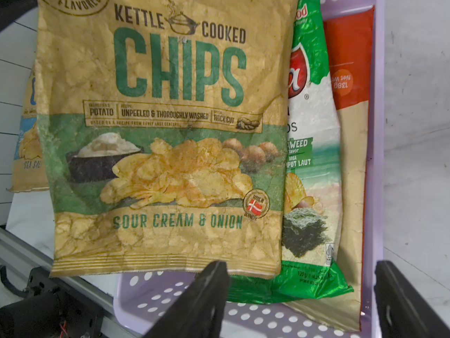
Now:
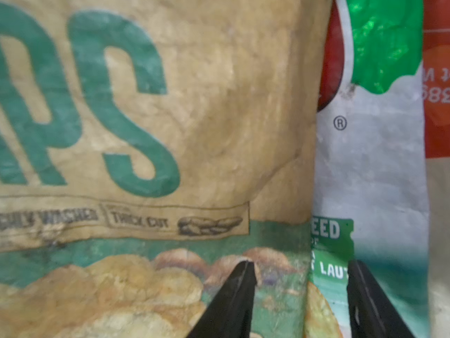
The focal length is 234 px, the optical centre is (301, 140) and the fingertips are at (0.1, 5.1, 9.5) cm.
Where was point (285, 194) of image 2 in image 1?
[275, 110]
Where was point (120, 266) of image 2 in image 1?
[209, 144]
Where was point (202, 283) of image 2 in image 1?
[240, 158]
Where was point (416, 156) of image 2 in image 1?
[331, 104]
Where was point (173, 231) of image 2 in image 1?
[234, 126]
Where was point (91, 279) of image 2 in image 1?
[196, 149]
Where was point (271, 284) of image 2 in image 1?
[269, 162]
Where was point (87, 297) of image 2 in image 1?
[193, 158]
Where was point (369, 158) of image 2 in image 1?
[316, 108]
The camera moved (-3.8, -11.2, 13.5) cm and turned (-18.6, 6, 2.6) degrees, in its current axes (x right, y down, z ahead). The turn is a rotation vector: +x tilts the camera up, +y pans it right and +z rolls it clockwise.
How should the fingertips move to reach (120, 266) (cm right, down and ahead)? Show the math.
Same point in image 1: (209, 144)
Lens distortion: small
Corrected for the turn = (209, 144) rotated by (18.6, -6, -2.6) degrees = (172, 69)
Parallax in y = 69 - 266 = -197 px
Pixels from centre = 69 - 140 = -71 px
Depth = (focal length · move down - pixels from centre · move ahead) / parallax = (234 · (-11.2) - (-71) · 13.5) / (-197) = (-2620.8 - (-958.5)) / (-197) = -1662.3 / (-197) = 8.4 cm
Right of the camera ≈ -6.5 cm
Down from the camera ≈ 4.2 cm
From the fingertips = (right, down, depth) - fingertips = (-6.5, 4.2, 8.4) - (0.1, 5.1, 9.5) = (-6.6, -0.9, -1.1) cm
Between the fingers? no
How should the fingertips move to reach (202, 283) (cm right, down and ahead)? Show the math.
Same point in image 1: (240, 158)
Lens distortion: small
Corrected for the turn = (240, 158) rotated by (18.6, -6, -2.6) degrees = (210, 84)
Parallax in y = 84 - 283 = -199 px
Pixels from centre = 84 - 140 = -56 px
Depth = (focal length · move down - pixels from centre · move ahead) / parallax = (234 · (-11.2) - (-56) · 13.5) / (-199) = (-2620.8 - (-756)) / (-199) = -1864.8 / (-199) = 9.4 cm
Right of the camera ≈ -3.9 cm
Down from the camera ≈ 5.3 cm
From the fingertips = (right, down, depth) - fingertips = (-3.9, 5.3, 9.4) - (0.1, 5.1, 9.5) = (-4.0, 0.2, -0.1) cm
Between the fingers? maybe
